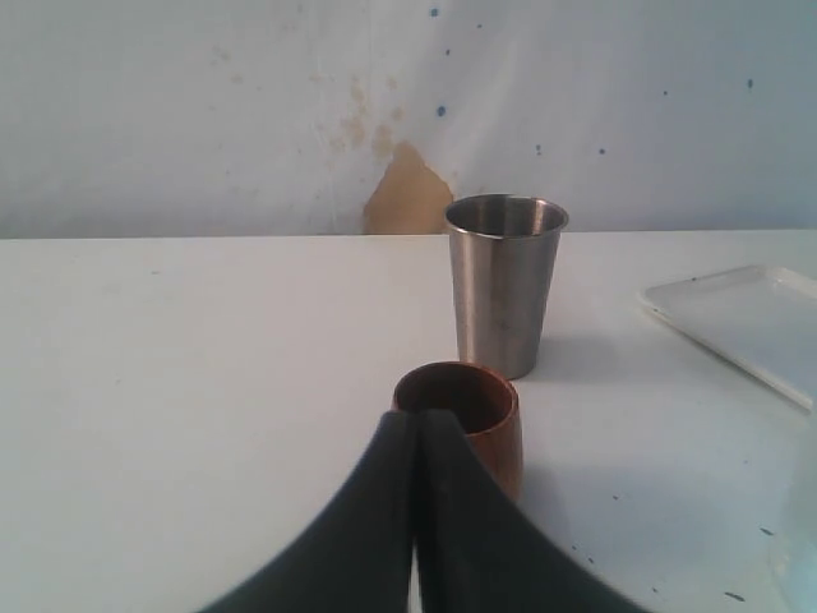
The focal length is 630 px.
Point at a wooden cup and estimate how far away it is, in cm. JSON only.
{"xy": [495, 439], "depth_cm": 30.6}
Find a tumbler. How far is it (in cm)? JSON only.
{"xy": [503, 286], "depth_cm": 43.9}
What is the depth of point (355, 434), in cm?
42.3
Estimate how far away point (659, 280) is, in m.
0.632
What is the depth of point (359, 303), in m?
0.592
